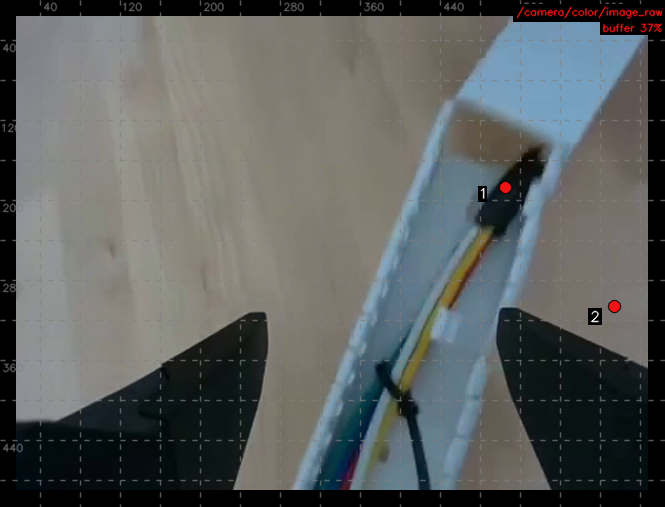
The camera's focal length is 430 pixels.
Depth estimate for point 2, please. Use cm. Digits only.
18.4
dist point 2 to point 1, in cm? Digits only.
7.1
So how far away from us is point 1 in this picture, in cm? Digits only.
19.3
